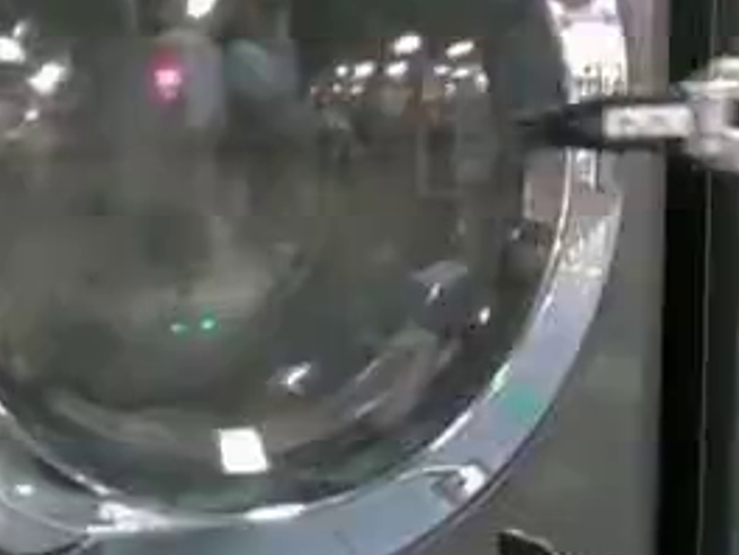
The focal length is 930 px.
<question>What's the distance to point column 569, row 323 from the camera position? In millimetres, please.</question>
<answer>Point column 569, row 323 sits about 695 millimetres away.</answer>
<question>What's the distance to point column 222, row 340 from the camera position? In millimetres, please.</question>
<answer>Point column 222, row 340 sits about 638 millimetres away.</answer>
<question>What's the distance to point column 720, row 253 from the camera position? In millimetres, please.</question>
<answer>Point column 720, row 253 sits about 787 millimetres away.</answer>
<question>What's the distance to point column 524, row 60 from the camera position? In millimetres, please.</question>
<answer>Point column 524, row 60 sits about 644 millimetres away.</answer>
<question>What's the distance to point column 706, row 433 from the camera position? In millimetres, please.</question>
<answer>Point column 706, row 433 sits about 813 millimetres away.</answer>
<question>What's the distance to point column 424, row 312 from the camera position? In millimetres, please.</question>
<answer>Point column 424, row 312 sits about 680 millimetres away.</answer>
